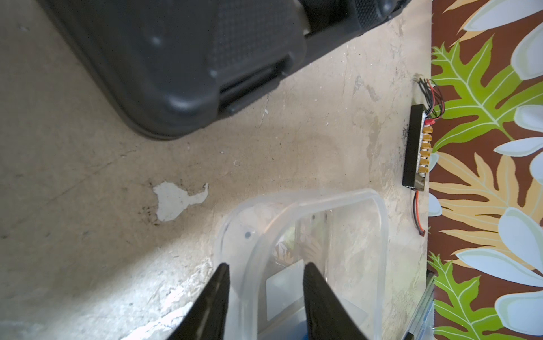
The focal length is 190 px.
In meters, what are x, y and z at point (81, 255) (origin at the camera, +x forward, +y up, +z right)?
(0.087, -0.038, -0.086)

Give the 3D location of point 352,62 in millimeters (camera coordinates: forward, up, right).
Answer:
(221, 114, 96)

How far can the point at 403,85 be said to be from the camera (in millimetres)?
323

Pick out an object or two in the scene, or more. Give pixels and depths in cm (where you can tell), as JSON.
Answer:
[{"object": "black hard case", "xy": [146, 59], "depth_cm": 4.6}, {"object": "clear tub", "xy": [378, 235]}]

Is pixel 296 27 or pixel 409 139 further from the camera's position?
pixel 409 139

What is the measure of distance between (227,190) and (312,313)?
8.1 centimetres

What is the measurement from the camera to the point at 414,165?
33.3 cm

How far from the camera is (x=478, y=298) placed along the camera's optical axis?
1.542 feet

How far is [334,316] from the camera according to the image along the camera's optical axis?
6.3cm

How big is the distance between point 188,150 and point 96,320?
0.290 feet

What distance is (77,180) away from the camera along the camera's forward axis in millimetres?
85

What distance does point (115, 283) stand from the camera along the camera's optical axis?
0.095 meters

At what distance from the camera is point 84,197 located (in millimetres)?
86

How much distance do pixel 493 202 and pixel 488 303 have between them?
0.234 m

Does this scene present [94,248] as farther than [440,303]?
No

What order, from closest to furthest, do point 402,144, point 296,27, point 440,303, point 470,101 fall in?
point 296,27
point 402,144
point 470,101
point 440,303

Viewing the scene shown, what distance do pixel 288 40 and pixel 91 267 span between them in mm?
128

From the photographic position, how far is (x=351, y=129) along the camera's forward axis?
22.5cm
